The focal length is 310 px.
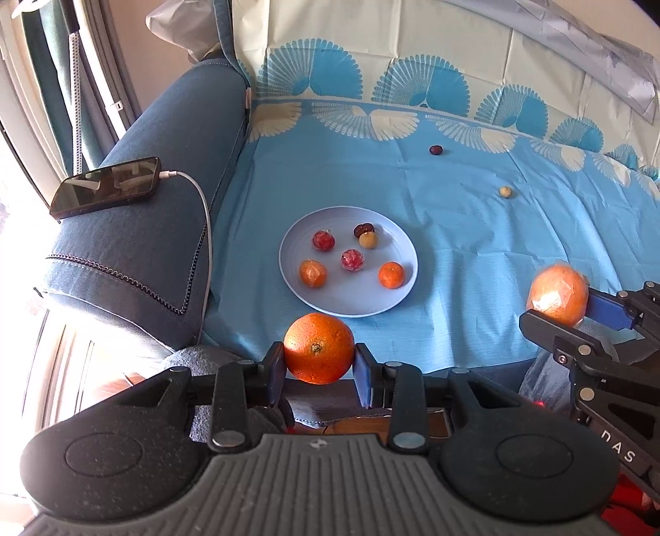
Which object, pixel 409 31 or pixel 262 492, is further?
pixel 409 31

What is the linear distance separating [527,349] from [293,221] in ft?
1.37

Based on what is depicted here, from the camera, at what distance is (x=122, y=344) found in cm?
32.0

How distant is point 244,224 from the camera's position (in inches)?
18.67

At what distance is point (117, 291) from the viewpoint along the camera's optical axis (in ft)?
0.86

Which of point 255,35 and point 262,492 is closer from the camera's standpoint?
point 262,492

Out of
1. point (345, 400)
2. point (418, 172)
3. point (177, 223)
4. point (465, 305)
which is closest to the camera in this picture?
point (177, 223)

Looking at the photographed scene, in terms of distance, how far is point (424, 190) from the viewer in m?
0.55

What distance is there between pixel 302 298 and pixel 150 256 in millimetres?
193

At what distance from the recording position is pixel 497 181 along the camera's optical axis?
0.57 metres

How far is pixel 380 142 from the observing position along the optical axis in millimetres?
636

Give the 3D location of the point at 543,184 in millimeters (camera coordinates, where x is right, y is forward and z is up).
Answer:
(542, 582, 223)

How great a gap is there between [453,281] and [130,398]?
43.9cm

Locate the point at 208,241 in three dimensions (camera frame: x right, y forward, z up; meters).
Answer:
(-0.162, 0.417, 0.049)

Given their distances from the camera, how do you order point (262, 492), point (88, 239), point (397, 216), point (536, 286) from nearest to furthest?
point (262, 492)
point (536, 286)
point (88, 239)
point (397, 216)

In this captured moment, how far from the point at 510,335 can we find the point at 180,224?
47.7 centimetres

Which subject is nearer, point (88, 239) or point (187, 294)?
point (88, 239)

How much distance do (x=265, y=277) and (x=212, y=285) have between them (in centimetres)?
7.6

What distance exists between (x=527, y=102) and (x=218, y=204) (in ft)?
2.86

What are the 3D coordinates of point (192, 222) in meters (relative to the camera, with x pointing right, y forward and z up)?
(-0.173, 0.383, 0.071)

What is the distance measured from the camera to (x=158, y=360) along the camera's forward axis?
1.166ft

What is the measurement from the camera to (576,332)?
0.11 meters

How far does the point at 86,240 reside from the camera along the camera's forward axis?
0.27m
